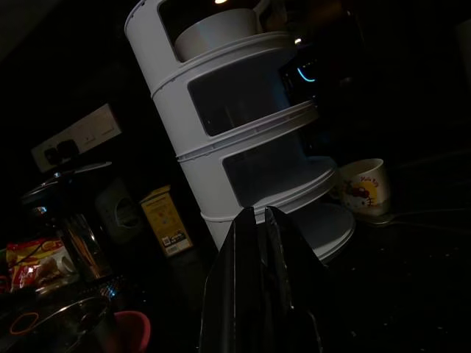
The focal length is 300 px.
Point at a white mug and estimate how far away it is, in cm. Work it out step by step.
Location: (363, 187)
Edges: (357, 161), (368, 216)
Size in the image = √((368 − 357)² + (216 − 161)²) = 56 px
Physical size ≈ 9.8 cm
Depth = focal length × physical size / size in the image = 300 × 9.8 / 56 = 52.5 cm
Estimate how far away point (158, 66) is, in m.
0.404
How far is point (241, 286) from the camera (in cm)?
6.8
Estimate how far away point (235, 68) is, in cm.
40.5
